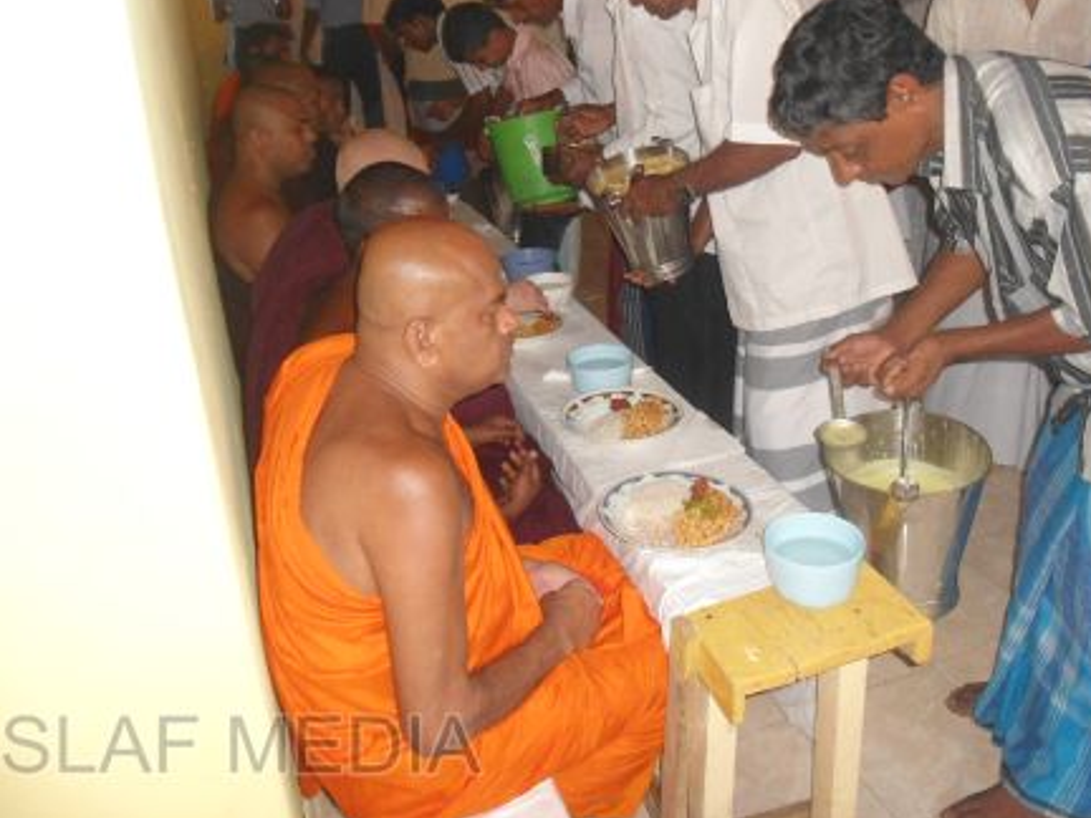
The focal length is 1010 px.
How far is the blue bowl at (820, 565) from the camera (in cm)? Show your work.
Endpoints: (762, 549), (866, 549)
Physical size ≈ 14.5 cm
Size in pixels = 866 - 762 = 104 px
Distance from the camera = focal length · physical size / size in pixels = 1010 · 14.5 / 104 = 140.8 cm
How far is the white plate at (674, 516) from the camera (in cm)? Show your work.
Endpoints: (599, 506), (749, 522)
Physical size ≈ 24.2 cm
Size in pixels = √((749 - 599)² + (522 - 506)²) = 151 px
Distance from the camera = focal length · physical size / size in pixels = 1010 · 24.2 / 151 = 161.9 cm
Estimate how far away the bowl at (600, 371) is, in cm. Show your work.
Endpoints: (567, 367), (633, 367)
Physical size ≈ 14.5 cm
Size in pixels = 633 - 567 = 66 px
Distance from the camera = focal length · physical size / size in pixels = 1010 · 14.5 / 66 = 221.9 cm
